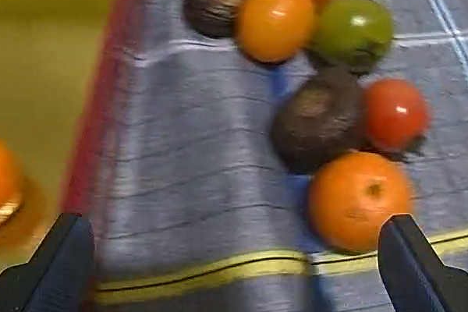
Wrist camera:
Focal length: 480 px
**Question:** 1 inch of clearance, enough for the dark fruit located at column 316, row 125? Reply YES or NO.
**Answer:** NO

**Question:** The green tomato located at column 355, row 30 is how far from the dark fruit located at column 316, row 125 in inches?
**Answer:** 2.1 inches

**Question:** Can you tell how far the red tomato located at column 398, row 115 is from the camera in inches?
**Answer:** 7.2 inches

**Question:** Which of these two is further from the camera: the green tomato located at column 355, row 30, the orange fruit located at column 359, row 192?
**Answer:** The green tomato

